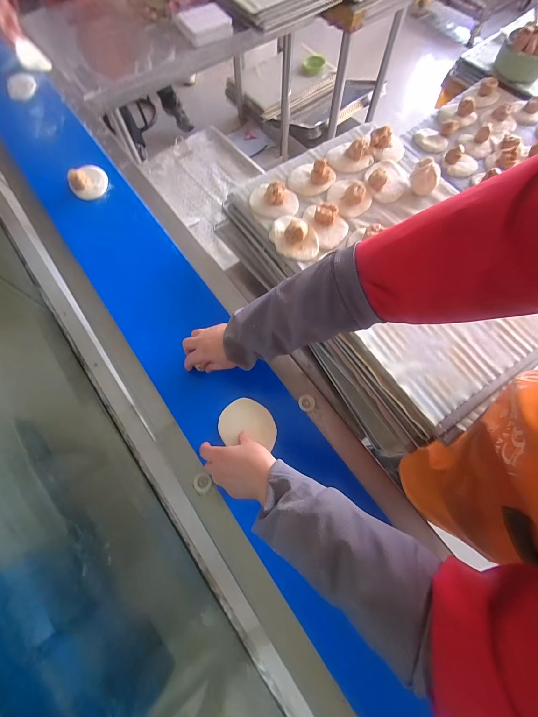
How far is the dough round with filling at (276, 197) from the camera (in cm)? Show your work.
Opposite edges: (248, 200), (298, 200)
True span ≈ 10.1 cm
Span in pixels = 298 − 248 = 50 px
Focal length ≈ 280 px
Depth = focal length × true span / span in pixels = 280 × 10.1 / 50 = 56.6 cm
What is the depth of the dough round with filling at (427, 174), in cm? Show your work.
Opposite edges: (426, 157), (426, 196)
True span ≈ 7.6 cm
Span in pixels = 196 − 157 = 39 px
Depth = focal length × true span / span in pixels = 280 × 7.6 / 39 = 54.6 cm
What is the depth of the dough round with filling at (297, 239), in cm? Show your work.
Opposite edges: (269, 239), (318, 239)
True span ≈ 9.2 cm
Span in pixels = 318 − 269 = 49 px
Depth = focal length × true span / span in pixels = 280 × 9.2 / 49 = 52.6 cm
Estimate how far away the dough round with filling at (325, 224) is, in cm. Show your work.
Opposite edges: (314, 205), (337, 247)
True span ≈ 9.3 cm
Span in pixels = √((337 − 314)² + (247 − 205)²) = 48 px
Depth = focal length × true span / span in pixels = 280 × 9.3 / 48 = 54.2 cm
